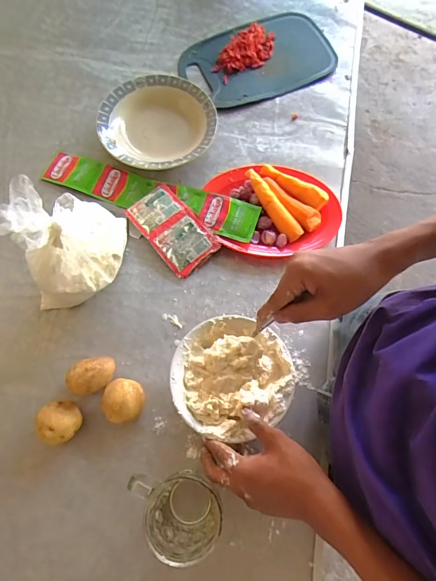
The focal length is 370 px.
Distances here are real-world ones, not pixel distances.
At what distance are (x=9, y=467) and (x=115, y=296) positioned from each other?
25.9 centimetres

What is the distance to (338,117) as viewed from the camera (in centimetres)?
68.4

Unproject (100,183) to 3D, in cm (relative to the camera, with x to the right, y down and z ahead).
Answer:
(-19.4, -17.7, 61.1)

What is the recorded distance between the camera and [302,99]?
69.3 centimetres

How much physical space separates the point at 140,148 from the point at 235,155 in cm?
16.6

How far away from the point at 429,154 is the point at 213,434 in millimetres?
1621

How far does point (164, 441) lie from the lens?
48.9cm

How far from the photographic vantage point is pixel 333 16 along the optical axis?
74.2cm

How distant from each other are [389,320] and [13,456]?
0.486 metres

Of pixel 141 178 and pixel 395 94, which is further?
pixel 395 94

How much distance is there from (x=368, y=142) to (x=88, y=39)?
3.935ft

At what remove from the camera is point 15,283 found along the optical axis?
54.9 cm

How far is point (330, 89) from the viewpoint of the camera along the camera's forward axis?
0.697 m

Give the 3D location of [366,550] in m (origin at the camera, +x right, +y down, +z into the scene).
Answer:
(0.127, 0.222, 0.315)

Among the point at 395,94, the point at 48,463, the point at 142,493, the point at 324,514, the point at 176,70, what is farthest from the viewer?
the point at 395,94

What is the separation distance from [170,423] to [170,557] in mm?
169

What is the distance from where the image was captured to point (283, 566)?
44.4cm

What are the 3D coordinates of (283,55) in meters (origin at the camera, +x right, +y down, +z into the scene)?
(0.126, -0.453, 0.711)

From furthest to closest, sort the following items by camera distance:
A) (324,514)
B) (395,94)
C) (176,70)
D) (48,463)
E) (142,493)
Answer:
1. (395,94)
2. (176,70)
3. (48,463)
4. (142,493)
5. (324,514)

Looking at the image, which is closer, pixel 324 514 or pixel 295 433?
pixel 324 514

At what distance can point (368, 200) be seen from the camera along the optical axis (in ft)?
4.772

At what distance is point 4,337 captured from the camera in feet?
1.737

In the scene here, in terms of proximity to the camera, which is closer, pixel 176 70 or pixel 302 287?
pixel 302 287
